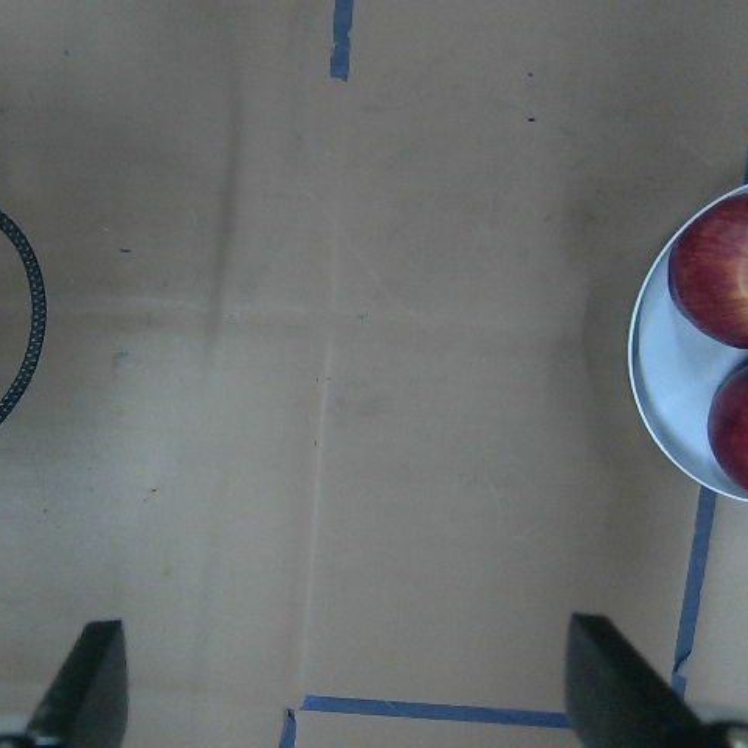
**Question:** On which side, left or right, of the fingers is the apple located at 726,257?
A) left
B) right
**Answer:** B

**Question:** how much further forward from fingertips to the apple located at 726,257
A) 19.8 centimetres
B) 9.8 centimetres
C) 13.9 centimetres
**Answer:** A

**Question:** wrist cam: the apple located at 726,257 above or below the jaws' center line, how far
A) up: 9.5 centimetres
B) down: 9.5 centimetres
**Answer:** A

